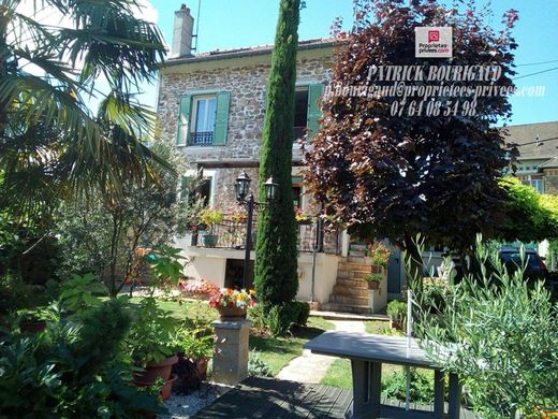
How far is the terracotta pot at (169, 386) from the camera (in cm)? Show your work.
Endpoints: (172, 375), (163, 400)
Real size ≈ 24.4 cm
Size in pixels = √((172 − 163)² + (400 − 375)²) = 27 px
Focal length ≈ 430 px
Distance = focal length × real size ÷ size in pixels = 430 × 24.4 ÷ 27 = 388.6 cm
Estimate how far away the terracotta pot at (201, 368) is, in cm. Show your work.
Endpoints: (201, 357), (204, 380)
Real size ≈ 24.8 cm
Size in pixels = √((204 − 201)² + (380 − 357)²) = 23 px
Distance = focal length × real size ÷ size in pixels = 430 × 24.8 ÷ 23 = 463.7 cm
